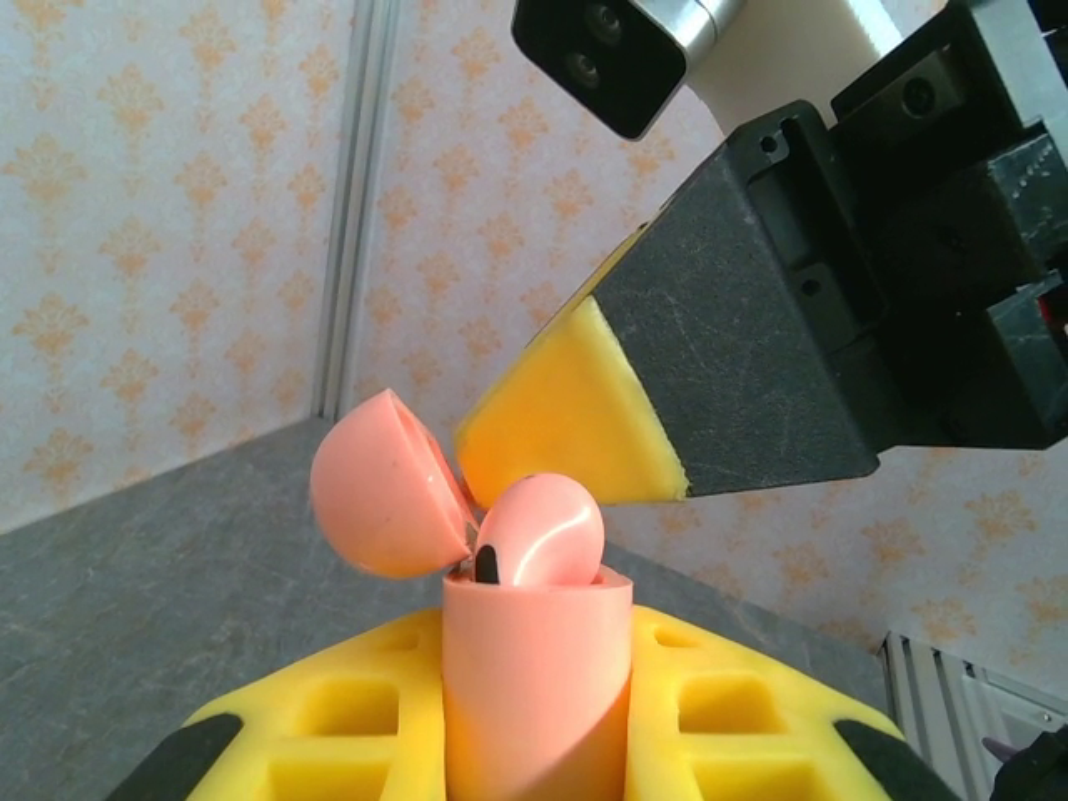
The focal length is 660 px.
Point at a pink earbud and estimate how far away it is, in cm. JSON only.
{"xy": [543, 529], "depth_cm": 7.3}
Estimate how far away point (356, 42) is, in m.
0.73
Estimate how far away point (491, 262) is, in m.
0.77
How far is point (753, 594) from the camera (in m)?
0.73
